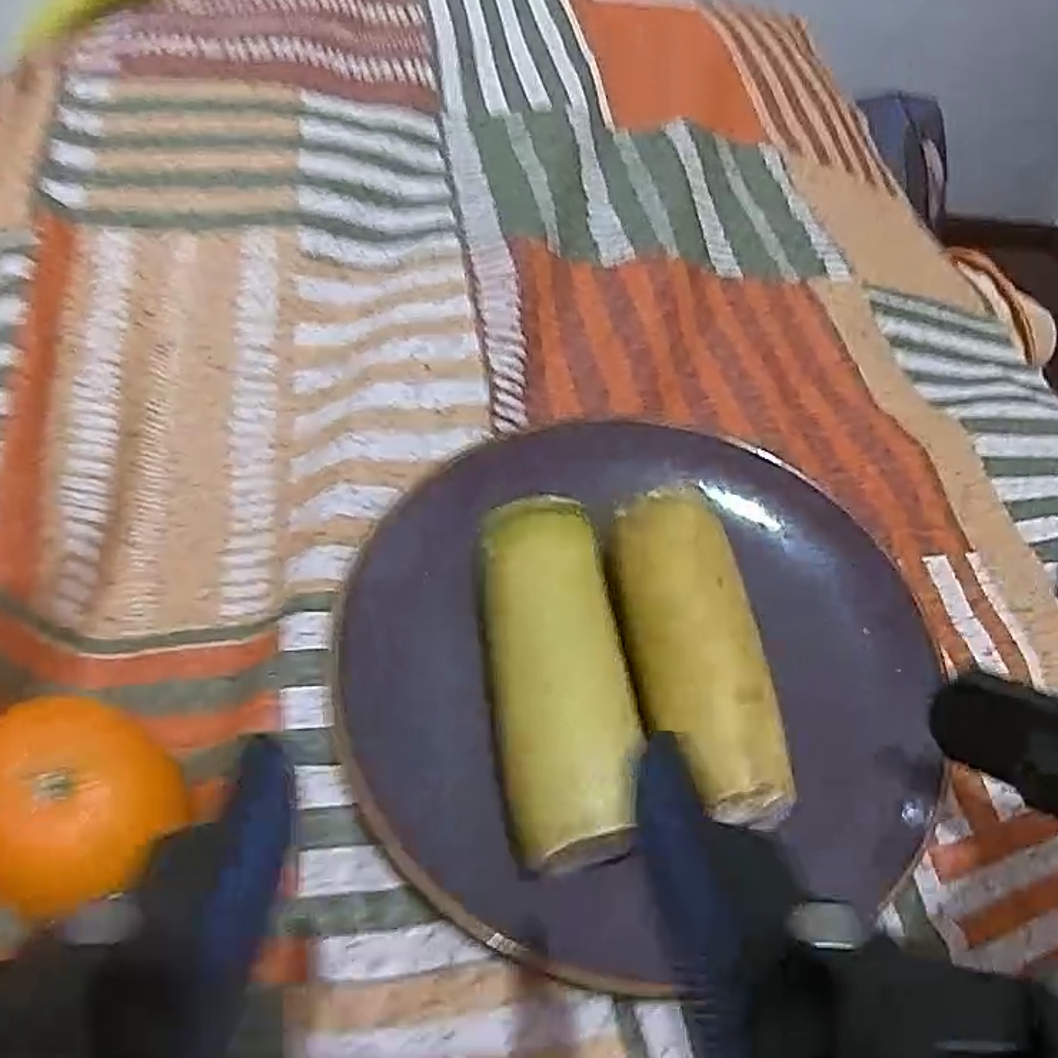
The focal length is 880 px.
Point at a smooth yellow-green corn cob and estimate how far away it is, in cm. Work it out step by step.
Location: (565, 717)
Edges: (491, 694), (626, 671)
Size in the image = sqrt((626 - 491)^2 + (694 - 671)^2) = 137 px
Physical size: about 3.8 cm
Distance from the camera = focal length * physical size / size in the image = 880 * 3.8 / 137 = 24.4 cm
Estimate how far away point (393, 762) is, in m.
0.230
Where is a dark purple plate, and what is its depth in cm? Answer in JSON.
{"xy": [851, 658], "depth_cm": 26.8}
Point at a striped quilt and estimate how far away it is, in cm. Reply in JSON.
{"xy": [105, 381], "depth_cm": 30.6}
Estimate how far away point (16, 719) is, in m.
0.202
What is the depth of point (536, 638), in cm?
24.0
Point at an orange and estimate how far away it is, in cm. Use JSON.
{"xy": [65, 787], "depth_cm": 19.2}
